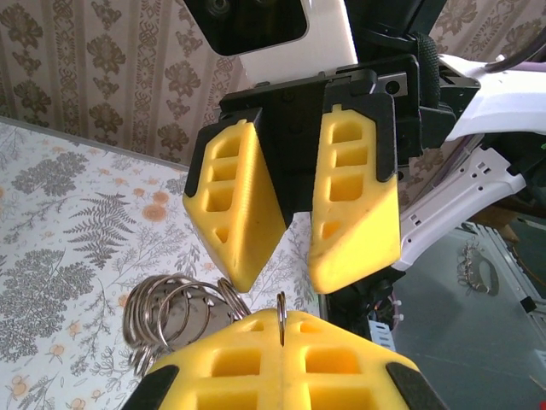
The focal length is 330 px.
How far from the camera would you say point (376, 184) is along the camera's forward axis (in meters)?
0.100

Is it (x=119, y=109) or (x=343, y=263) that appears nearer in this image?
(x=343, y=263)

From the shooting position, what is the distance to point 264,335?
7.6cm

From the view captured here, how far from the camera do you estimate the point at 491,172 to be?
0.401 meters

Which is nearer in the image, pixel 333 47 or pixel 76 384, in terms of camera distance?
pixel 333 47

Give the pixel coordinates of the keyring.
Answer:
[281,306]

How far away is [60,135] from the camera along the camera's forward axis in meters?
0.646

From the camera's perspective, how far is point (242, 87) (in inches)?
25.55

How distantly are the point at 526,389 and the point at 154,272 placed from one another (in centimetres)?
67.1

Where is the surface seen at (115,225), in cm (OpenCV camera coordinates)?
(-26.4, 3.2, 54.4)

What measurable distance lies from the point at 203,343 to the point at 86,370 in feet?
1.350

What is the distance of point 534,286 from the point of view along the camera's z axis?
808mm

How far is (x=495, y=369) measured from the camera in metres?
0.590

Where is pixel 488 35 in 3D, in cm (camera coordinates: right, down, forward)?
(37.9, -30.3, 58.7)

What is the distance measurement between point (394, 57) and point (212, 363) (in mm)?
141

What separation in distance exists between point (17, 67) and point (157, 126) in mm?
270

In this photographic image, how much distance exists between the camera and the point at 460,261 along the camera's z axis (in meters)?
0.784

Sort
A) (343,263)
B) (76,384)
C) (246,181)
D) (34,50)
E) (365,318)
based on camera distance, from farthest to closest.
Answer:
(34,50) > (365,318) > (76,384) > (246,181) > (343,263)
